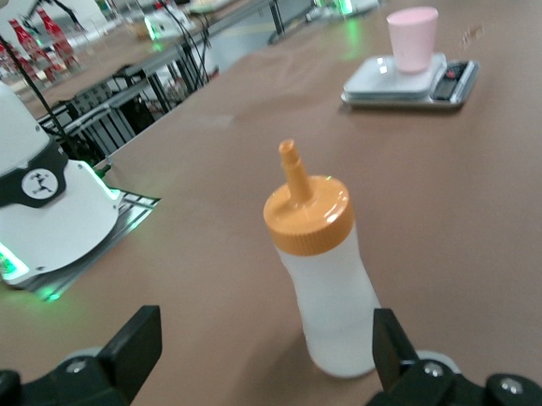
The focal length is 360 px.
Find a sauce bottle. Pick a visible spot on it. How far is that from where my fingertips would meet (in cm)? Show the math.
Where the fingertips would meet: at (270, 315), depth ≈ 16.4 cm
Sauce bottle: at (319, 263), depth ≈ 21.3 cm
Forward = object depth - fingertip depth = 21.3 - 16.4 = 4.9 cm
Right of the fingertips ≈ 2.6 cm
Down from the fingertips ≈ -1.3 cm
Distance = sqrt(forward^2 + right^2 + down^2) = sqrt(4.9^2 + 2.6^2 + (-1.3)^2) = 5.7 cm
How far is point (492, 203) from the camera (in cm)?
38.4
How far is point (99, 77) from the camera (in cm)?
135.5
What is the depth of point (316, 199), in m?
0.211
